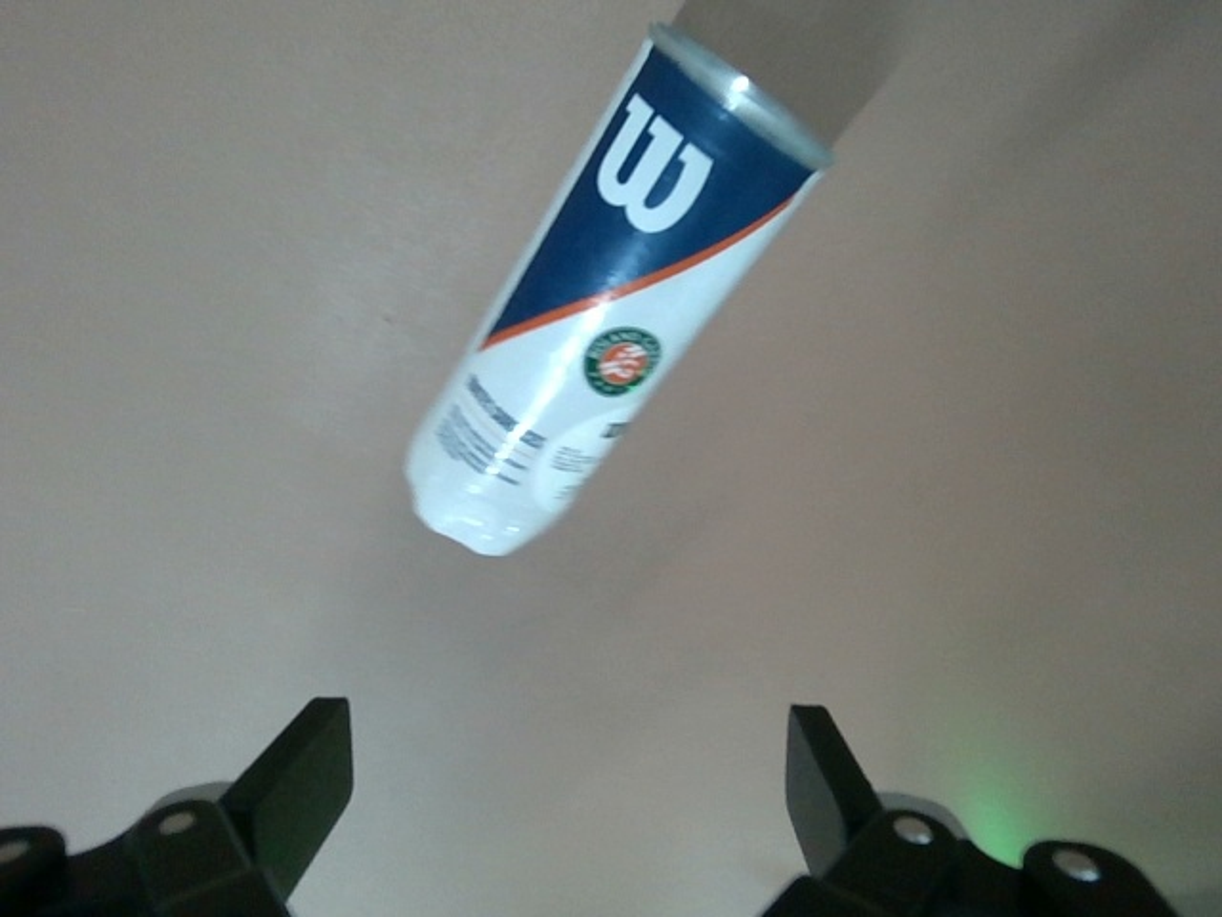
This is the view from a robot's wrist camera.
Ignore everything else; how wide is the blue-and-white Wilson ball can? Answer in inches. 2.6
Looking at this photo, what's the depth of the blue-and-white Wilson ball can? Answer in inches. 10.1
